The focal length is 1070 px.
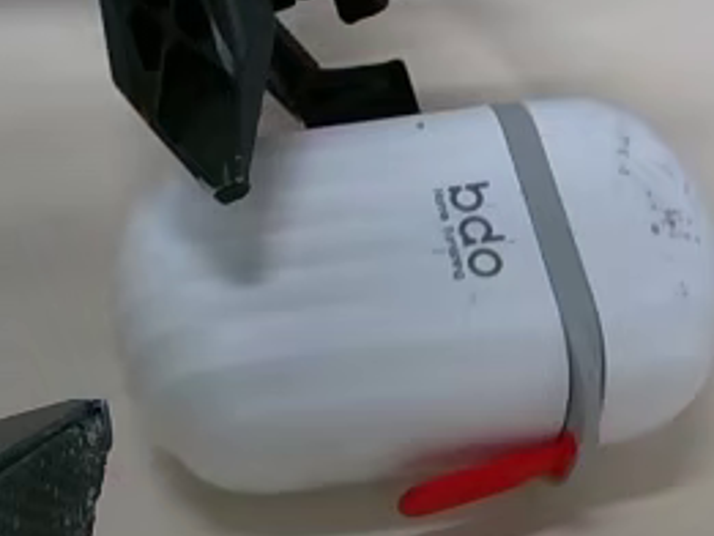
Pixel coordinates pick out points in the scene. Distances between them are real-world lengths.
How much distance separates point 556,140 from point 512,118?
0.01 metres

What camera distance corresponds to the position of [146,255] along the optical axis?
19.6cm

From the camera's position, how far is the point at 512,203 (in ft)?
0.65

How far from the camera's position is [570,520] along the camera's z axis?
207 mm

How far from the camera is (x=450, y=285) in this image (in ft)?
0.62

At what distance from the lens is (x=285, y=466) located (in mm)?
190

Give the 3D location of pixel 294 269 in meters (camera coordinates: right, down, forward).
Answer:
(-0.011, 0.000, 0.191)

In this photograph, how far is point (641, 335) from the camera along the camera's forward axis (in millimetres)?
188

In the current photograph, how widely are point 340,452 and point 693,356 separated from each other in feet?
0.22

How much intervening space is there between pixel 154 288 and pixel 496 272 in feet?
0.20

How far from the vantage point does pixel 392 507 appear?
20.8 cm

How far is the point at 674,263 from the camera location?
0.20 m

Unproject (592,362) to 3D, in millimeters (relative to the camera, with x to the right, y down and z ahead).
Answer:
(41, 17, 186)

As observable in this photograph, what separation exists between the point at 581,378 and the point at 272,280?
2.25 inches

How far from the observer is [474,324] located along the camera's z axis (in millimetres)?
186

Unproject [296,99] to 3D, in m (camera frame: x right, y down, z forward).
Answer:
(-0.014, -0.038, 0.250)
